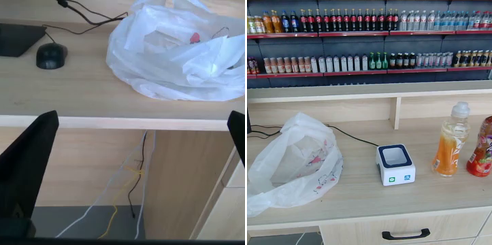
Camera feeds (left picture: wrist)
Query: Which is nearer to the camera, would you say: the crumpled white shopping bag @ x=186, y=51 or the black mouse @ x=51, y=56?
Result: The crumpled white shopping bag
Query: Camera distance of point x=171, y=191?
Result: 70.0 cm
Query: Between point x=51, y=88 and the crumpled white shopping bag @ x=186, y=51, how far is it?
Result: 21.2 cm
